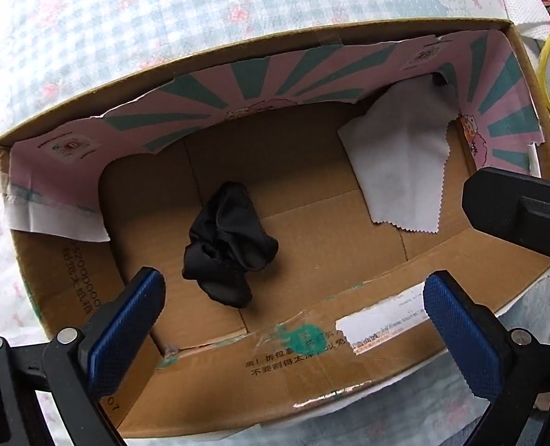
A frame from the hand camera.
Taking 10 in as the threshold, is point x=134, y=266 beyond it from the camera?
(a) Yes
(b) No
b

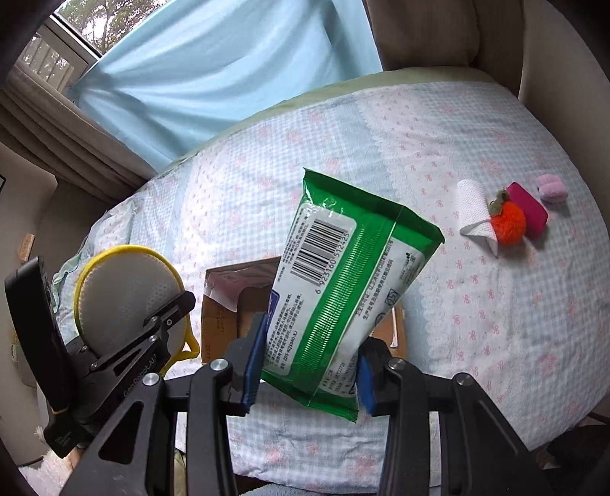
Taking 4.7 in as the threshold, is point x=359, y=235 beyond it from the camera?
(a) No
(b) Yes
a

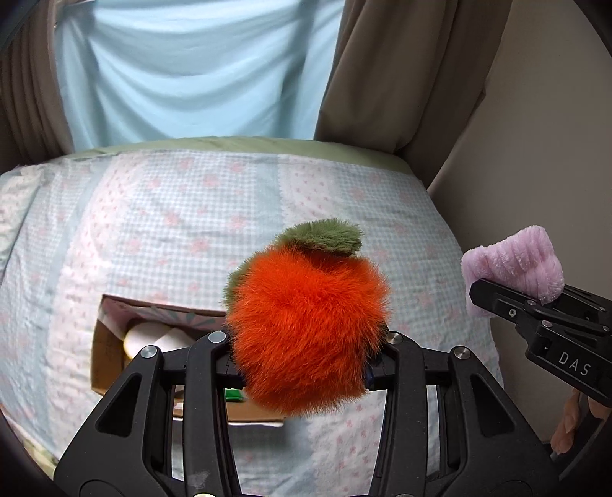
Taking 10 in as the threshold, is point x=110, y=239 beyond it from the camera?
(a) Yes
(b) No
a

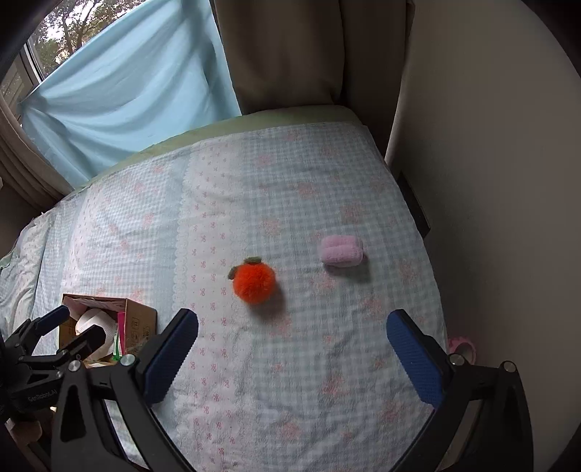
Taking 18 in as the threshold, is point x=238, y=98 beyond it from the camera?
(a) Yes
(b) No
a

